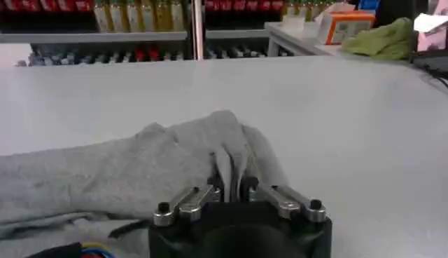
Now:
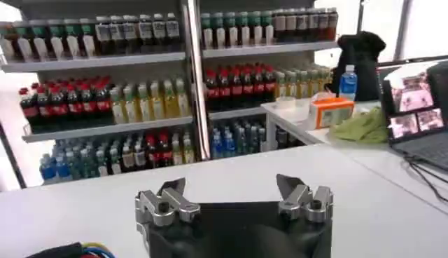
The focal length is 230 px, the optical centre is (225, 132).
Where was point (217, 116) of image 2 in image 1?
[215, 34]
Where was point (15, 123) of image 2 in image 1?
out of view
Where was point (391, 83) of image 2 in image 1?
out of view
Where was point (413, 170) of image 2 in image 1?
[436, 81]
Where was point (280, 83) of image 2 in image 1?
[289, 3]
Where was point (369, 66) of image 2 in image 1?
out of view
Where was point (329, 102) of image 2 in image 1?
[346, 13]
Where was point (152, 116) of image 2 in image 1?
[141, 27]
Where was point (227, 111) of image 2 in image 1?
[226, 30]
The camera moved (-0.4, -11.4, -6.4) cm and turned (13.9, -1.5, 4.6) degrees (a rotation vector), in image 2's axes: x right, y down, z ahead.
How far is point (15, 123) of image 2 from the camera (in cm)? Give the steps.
Match in image 1: out of view, so can't triangulate
Depth ~ 170.8 cm
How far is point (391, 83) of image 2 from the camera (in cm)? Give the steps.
Match in image 1: out of view, so can't triangulate
Depth ~ 67.3 cm
